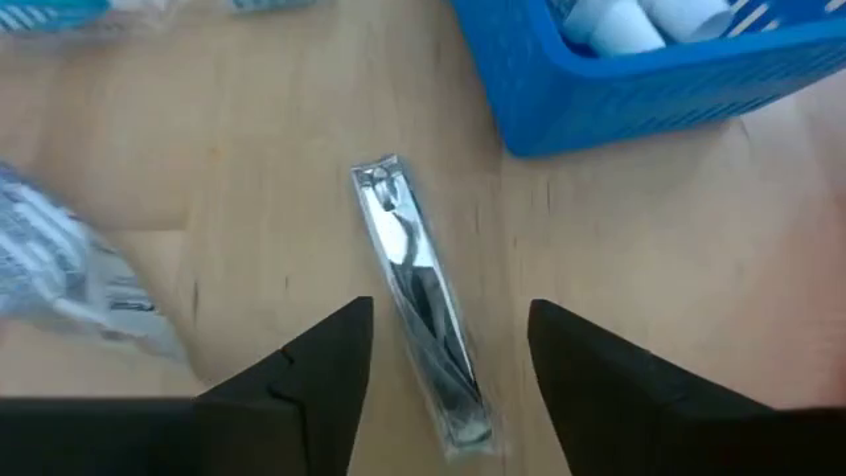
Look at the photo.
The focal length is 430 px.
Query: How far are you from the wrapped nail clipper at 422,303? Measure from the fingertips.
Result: 10 mm
